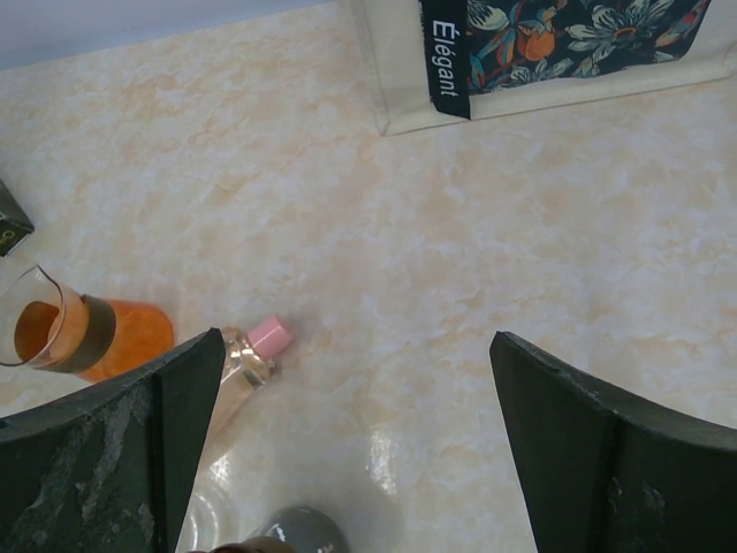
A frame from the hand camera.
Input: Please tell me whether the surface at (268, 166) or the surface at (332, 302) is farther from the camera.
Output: The surface at (268, 166) is more distant.
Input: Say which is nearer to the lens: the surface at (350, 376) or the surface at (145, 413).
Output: The surface at (145, 413) is closer to the camera.
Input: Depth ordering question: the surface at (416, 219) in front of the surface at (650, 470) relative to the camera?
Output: No.
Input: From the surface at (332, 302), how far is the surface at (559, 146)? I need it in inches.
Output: That's roughly 10.5 inches.
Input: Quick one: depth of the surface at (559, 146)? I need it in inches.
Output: Somewhere near 17.1 inches.
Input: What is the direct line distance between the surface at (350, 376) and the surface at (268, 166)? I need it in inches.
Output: It comes to 9.8 inches.
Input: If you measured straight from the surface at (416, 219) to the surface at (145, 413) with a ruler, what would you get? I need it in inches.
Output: roughly 14.5 inches
